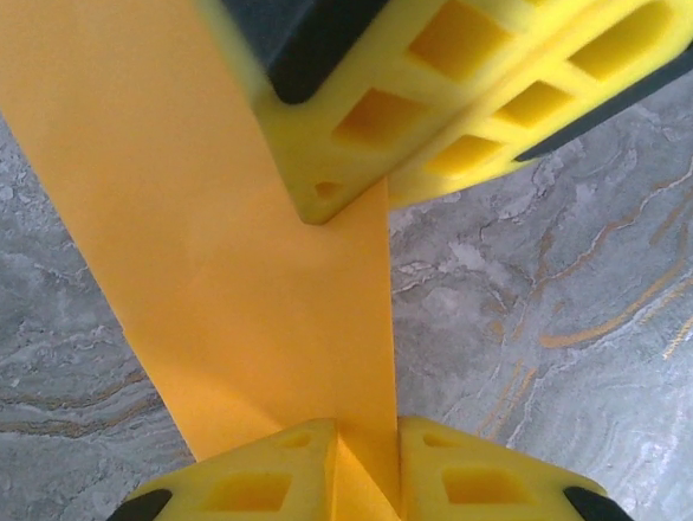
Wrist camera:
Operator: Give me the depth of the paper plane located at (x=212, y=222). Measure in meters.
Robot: 0.111 meters, roughly.
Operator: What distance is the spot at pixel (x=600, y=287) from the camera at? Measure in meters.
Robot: I'd estimate 0.113 meters.
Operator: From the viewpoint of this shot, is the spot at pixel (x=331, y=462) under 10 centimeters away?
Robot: yes
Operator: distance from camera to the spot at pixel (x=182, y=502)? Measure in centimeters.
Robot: Looks like 6.1 centimeters.
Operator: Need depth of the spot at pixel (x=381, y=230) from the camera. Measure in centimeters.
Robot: Estimated at 8.1 centimeters.
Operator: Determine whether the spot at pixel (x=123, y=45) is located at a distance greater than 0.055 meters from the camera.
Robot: yes
